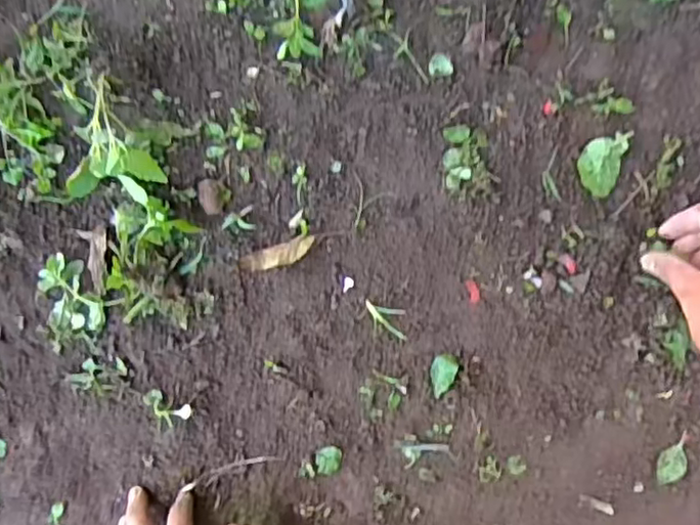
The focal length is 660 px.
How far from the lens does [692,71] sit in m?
0.51

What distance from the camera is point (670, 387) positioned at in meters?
0.52

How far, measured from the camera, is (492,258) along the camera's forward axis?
0.50 m

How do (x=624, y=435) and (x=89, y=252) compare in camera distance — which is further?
(x=624, y=435)

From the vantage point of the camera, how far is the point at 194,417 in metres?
0.49

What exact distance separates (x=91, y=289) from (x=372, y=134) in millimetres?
237

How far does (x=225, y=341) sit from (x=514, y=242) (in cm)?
23.1

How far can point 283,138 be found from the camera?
49.1 cm

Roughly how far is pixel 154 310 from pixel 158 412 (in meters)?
0.07

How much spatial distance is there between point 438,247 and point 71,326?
0.913 ft

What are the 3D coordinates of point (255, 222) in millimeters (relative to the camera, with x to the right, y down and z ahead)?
(-71, -30, 491)

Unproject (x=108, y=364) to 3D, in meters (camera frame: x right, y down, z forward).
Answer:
(-0.178, 0.076, 0.482)

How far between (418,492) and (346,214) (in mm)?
221

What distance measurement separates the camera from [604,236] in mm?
511

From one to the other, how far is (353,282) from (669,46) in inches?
11.90

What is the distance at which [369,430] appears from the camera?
1.642 ft

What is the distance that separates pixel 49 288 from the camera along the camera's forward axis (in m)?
0.47

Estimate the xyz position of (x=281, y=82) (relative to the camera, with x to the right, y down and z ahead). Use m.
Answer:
(-0.050, -0.134, 0.488)

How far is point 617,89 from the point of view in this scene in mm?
510
